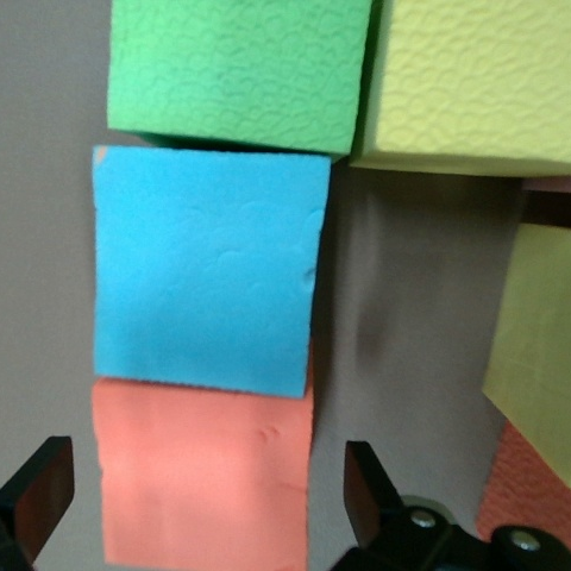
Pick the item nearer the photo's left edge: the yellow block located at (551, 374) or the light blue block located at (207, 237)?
The light blue block.
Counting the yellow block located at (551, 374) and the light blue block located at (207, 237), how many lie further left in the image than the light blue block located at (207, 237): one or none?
None.
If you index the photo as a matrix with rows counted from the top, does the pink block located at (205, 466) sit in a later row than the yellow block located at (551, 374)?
Yes.
